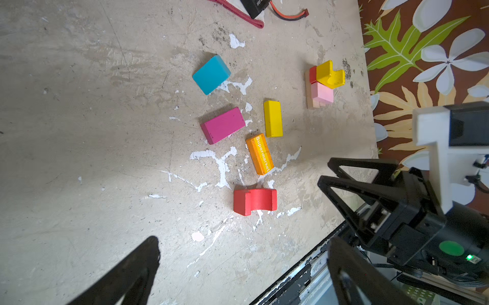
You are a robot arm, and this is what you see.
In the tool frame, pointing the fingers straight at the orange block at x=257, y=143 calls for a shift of 0.024 m right and 0.023 m down.
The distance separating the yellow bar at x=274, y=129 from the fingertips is 0.222 m.
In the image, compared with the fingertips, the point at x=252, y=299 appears lower.
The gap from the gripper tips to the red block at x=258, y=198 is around 0.171 m.
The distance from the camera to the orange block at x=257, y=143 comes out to 0.269 m.
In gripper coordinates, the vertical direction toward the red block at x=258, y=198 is down.
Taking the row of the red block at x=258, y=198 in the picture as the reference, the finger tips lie below it.
